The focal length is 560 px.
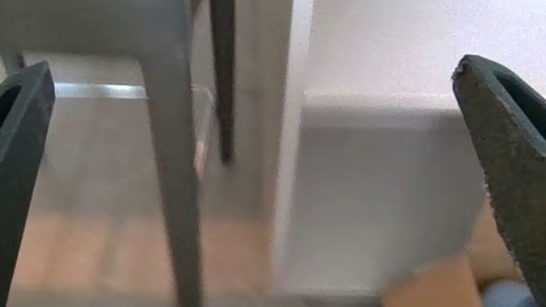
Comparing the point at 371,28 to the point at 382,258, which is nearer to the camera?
the point at 371,28

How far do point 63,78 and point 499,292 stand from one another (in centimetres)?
97.0

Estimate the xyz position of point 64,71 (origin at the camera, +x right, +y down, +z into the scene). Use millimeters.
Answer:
(-483, -188, 1259)

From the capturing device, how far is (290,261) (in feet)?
2.600

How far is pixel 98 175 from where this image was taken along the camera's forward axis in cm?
106.1

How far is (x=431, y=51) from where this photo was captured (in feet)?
1.994

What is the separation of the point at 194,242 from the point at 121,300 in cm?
31.8

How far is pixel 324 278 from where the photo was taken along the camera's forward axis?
31.17 inches

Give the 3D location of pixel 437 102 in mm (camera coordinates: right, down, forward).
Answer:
(155, -49, 549)

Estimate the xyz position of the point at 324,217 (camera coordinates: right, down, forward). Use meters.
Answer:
(0.071, 0.088, 0.817)

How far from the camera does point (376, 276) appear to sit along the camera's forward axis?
798 mm

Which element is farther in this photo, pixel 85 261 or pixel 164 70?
pixel 85 261

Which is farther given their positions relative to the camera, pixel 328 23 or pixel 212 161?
pixel 212 161

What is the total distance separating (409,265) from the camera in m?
0.809

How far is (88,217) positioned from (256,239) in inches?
11.84

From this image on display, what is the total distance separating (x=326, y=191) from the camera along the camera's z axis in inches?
32.05

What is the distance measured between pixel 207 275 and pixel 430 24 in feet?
1.726

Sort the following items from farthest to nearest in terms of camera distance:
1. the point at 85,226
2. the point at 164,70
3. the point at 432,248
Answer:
the point at 85,226 → the point at 432,248 → the point at 164,70

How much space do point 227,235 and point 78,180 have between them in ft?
1.012

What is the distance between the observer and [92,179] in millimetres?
1053

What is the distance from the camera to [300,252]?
0.806m

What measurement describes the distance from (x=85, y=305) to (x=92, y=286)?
0.113ft

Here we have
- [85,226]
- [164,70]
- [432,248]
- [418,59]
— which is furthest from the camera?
[85,226]
